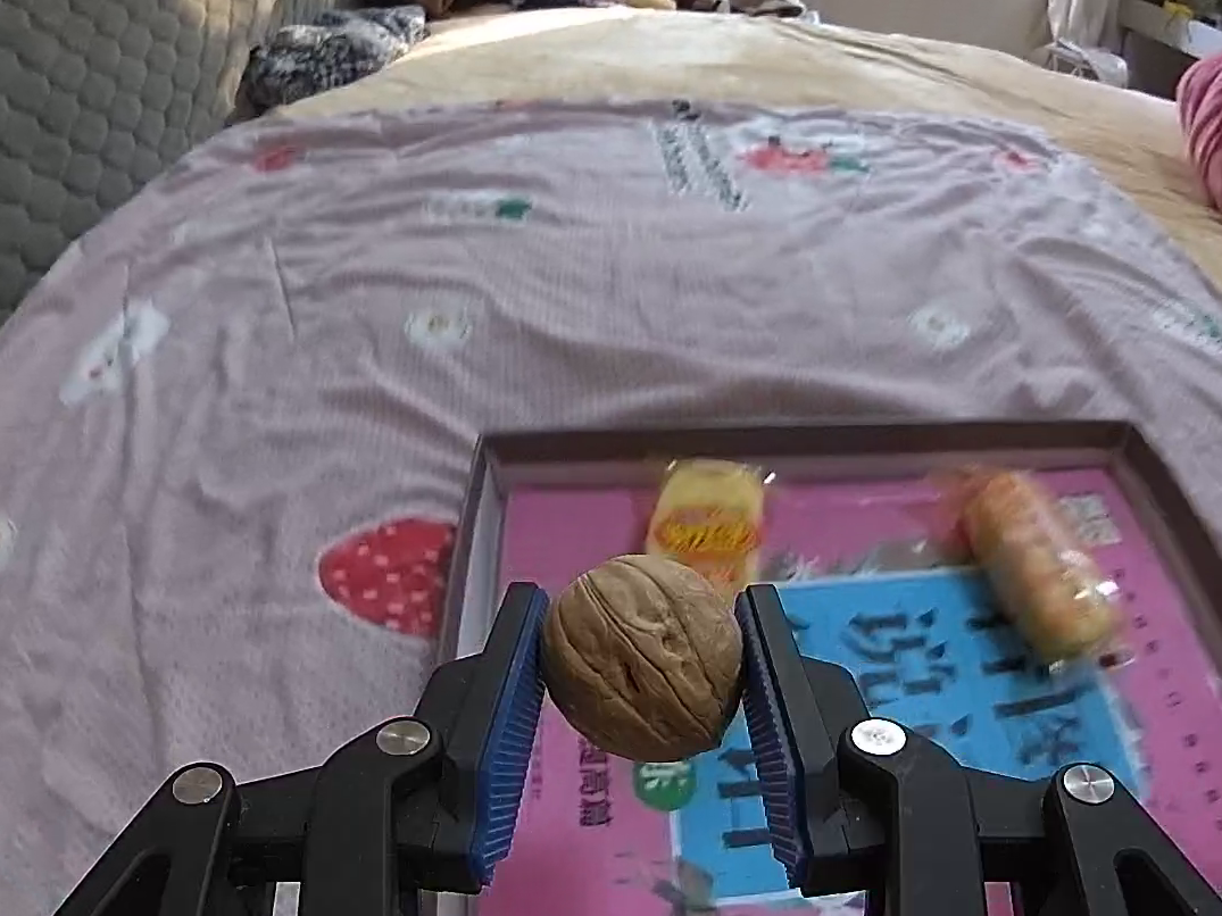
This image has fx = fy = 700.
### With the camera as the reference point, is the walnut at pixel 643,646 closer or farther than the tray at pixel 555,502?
closer

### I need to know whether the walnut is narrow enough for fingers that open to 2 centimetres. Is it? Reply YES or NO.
NO

